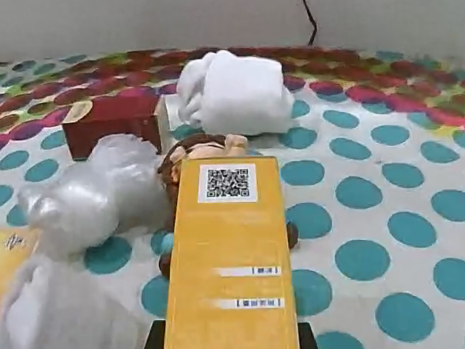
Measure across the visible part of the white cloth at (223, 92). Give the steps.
True span ≈ 7.1 cm
Opposite edges: (176, 90), (291, 95)
Span in pixels = √((291 - 176)² + (95 - 90)²) = 115 px
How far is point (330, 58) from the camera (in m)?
0.365
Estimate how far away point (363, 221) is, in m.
0.213
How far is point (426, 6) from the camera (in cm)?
34.2
